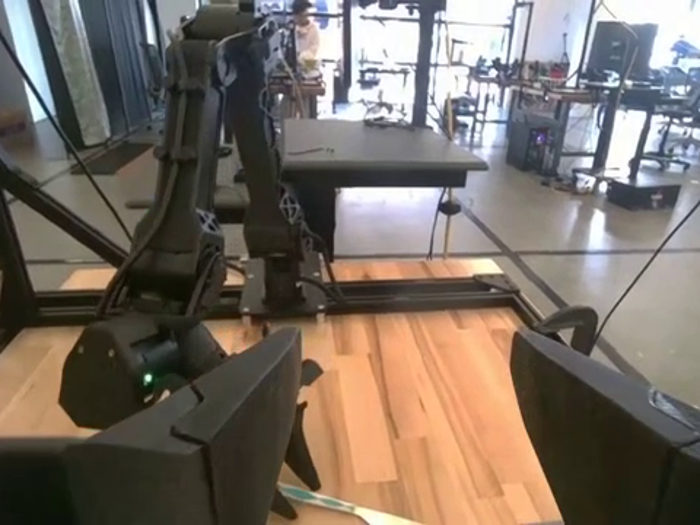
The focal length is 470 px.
shallower of the spot at (210, 43) and the spot at (694, 64):
The spot at (210, 43)
shallower of the spot at (409, 500) and the spot at (464, 247):
The spot at (409, 500)
shallower of the spot at (652, 481) and the spot at (10, 94):
The spot at (652, 481)
the spot at (10, 94) → the spot at (652, 481) length:
565.1cm
depth of the spot at (457, 181):
107.0cm
3D distance between the spot at (464, 247) and the spot at (457, 181):
210.2cm
